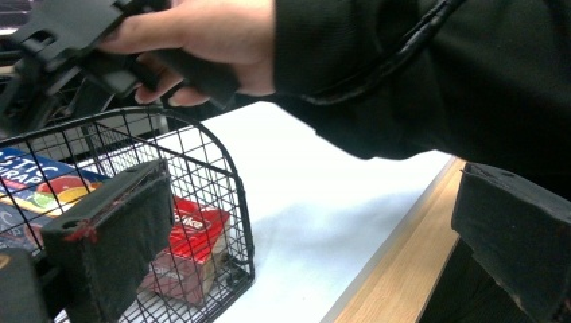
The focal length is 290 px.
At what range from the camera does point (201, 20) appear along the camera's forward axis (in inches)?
6.76

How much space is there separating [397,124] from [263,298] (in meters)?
0.169

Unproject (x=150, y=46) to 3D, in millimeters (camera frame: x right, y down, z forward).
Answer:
(-84, -71, 180)

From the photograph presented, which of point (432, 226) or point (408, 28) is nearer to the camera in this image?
point (408, 28)

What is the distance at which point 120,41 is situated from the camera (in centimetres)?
17.5

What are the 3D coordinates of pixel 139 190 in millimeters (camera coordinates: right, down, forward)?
(-37, 7, 73)

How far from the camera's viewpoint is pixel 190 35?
0.577ft

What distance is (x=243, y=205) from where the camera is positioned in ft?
0.714

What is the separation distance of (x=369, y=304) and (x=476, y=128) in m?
0.161

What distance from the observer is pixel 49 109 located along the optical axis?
176mm

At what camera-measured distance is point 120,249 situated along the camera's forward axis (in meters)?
0.065

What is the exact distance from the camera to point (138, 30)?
0.173 m

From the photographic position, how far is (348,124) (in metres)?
0.214

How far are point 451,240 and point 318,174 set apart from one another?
0.588 feet

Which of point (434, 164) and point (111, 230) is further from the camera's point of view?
point (434, 164)

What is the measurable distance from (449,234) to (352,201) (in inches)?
4.24

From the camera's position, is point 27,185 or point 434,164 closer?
point 27,185
